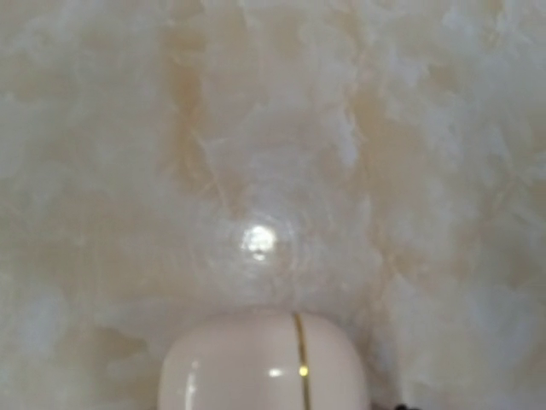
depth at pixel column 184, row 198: 110 millimetres.
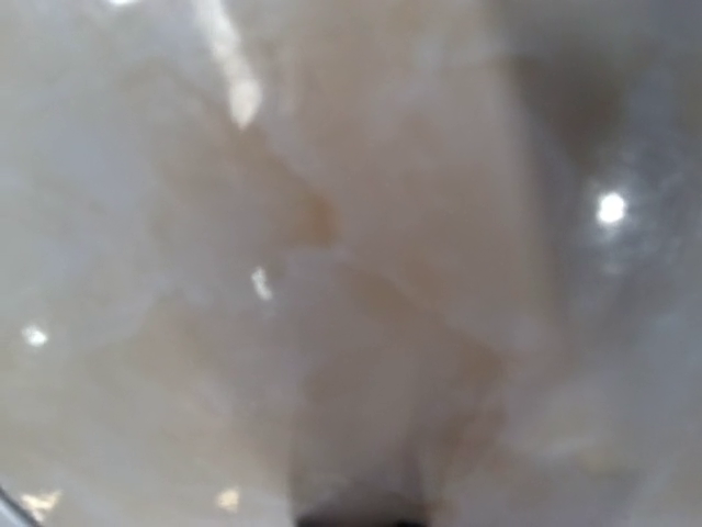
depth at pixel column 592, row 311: 63 millimetres.
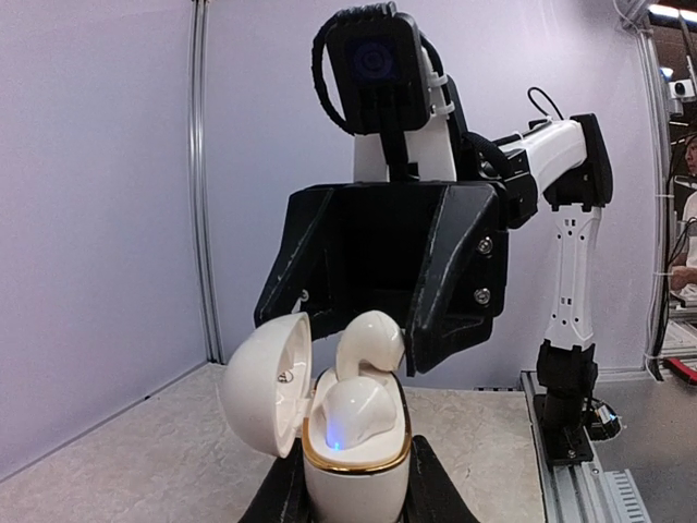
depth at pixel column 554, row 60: 609 millimetres.
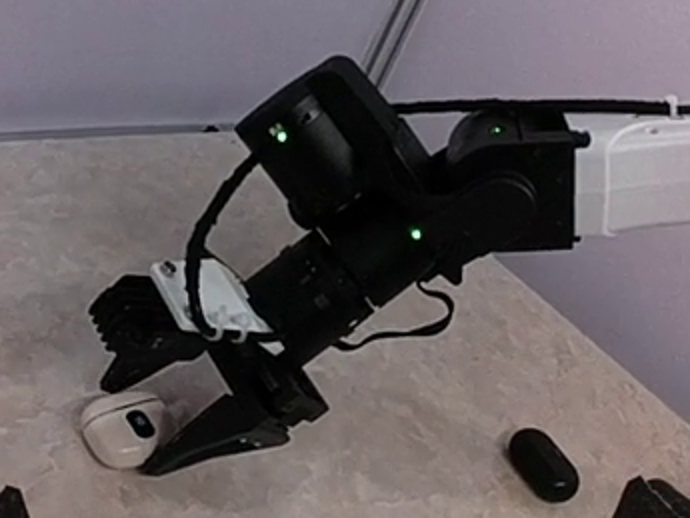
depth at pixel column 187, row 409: 432 millimetres.
